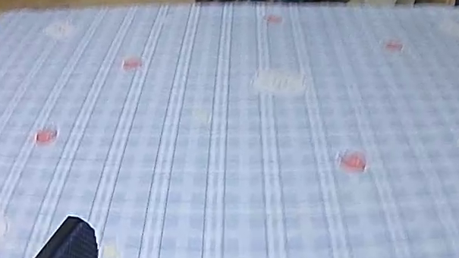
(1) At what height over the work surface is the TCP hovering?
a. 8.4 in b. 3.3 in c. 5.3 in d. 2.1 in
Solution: a. 8.4 in
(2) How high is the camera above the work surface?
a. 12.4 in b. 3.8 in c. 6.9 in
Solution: a. 12.4 in
